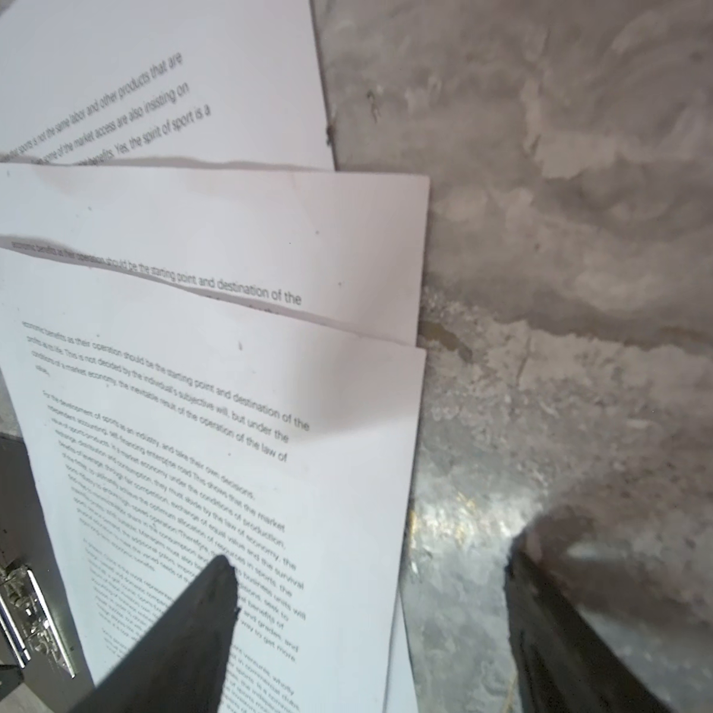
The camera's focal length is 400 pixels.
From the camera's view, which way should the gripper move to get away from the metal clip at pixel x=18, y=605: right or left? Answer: right
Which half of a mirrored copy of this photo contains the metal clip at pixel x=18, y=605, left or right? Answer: right
